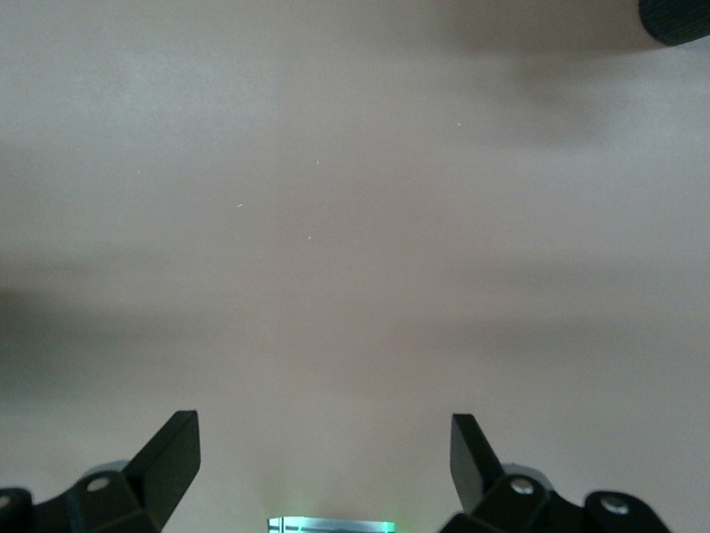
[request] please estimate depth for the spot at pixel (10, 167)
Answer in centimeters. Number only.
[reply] 53.6
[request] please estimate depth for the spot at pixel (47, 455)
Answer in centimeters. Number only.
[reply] 63.9
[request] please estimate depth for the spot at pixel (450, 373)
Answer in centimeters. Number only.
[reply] 59.0
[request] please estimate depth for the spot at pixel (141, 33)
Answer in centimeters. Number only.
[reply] 49.6
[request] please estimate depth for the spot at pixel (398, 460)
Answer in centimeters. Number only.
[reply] 62.6
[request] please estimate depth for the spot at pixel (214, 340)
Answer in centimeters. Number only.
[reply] 58.7
